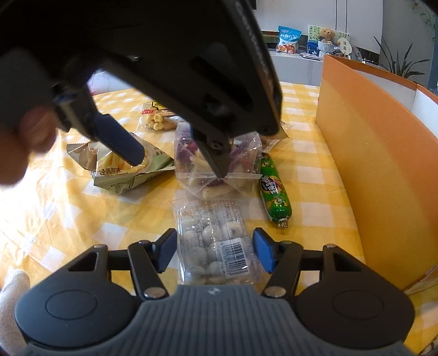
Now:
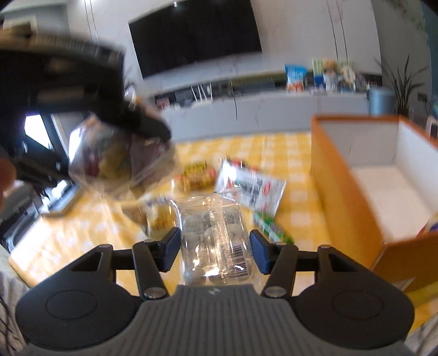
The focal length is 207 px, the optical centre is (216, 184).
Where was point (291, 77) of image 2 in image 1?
[283, 38]
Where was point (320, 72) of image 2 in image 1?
[315, 39]
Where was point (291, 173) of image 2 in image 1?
[291, 120]
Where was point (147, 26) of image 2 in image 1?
out of view
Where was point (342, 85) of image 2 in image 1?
[337, 55]
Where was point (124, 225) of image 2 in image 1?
[76, 172]
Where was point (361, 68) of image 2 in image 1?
[359, 43]
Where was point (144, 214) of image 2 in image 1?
[95, 153]
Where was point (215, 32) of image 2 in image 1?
out of view
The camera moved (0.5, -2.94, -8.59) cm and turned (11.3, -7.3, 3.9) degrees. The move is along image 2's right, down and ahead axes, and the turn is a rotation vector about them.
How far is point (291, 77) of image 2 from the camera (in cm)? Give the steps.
Same point in image 1: (283, 38)
Lens distortion: too large to triangulate
Depth by eye ≈ 152.6 cm
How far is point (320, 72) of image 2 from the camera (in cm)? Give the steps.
Same point in image 1: (315, 39)
Lens distortion: too large to triangulate
Depth by eye ≈ 143.2 cm
